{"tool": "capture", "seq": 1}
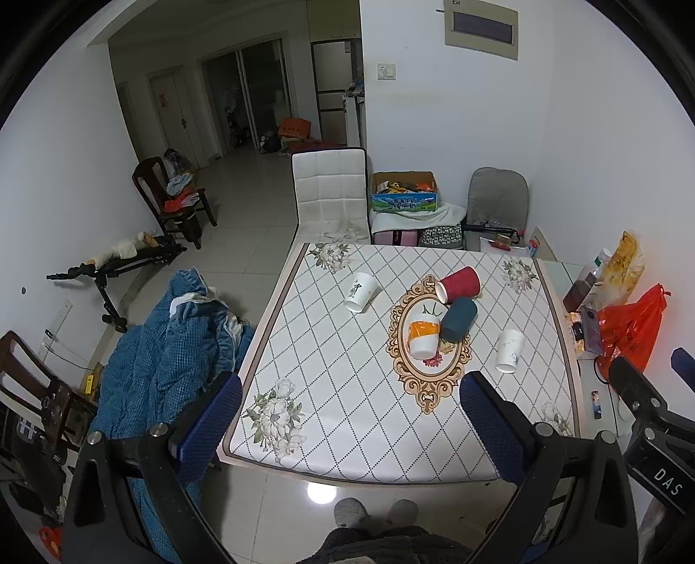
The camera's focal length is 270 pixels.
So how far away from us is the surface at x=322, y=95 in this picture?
About 3.02 m.

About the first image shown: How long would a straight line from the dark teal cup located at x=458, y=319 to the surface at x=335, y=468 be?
That's roughly 0.42 m.

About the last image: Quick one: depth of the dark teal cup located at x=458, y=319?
The camera is 0.58 m from the dark teal cup located at x=458, y=319.

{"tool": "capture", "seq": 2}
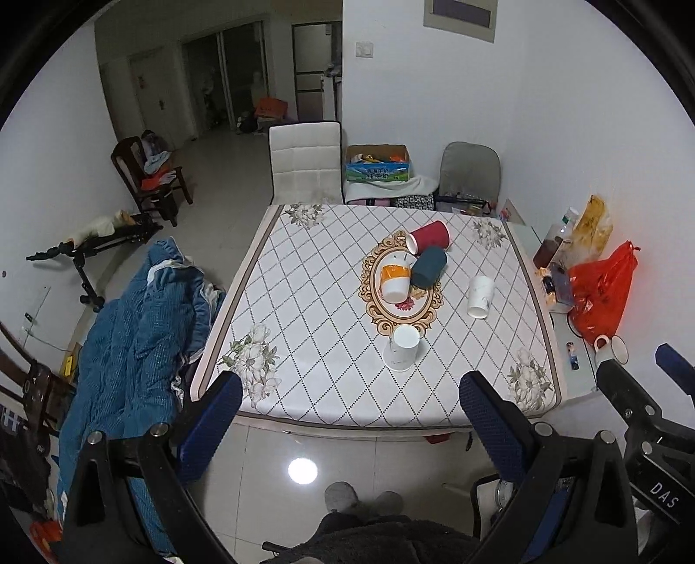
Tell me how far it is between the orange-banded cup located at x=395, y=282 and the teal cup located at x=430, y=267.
My estimate is 0.11 m.

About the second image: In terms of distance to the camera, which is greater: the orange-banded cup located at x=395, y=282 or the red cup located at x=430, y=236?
The red cup is farther.

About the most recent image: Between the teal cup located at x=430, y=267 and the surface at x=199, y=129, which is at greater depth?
The surface at x=199, y=129 sits farther back.

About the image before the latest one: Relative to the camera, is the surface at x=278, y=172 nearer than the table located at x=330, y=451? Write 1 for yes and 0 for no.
0

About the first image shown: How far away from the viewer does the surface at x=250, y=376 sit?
Around 0.58 m.

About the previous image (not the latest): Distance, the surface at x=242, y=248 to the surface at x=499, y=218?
approx 1.91 m

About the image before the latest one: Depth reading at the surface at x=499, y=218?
Approximately 1.31 m.

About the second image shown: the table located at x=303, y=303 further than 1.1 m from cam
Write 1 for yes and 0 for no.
0

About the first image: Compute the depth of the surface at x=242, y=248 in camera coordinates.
The depth is 2.08 m.

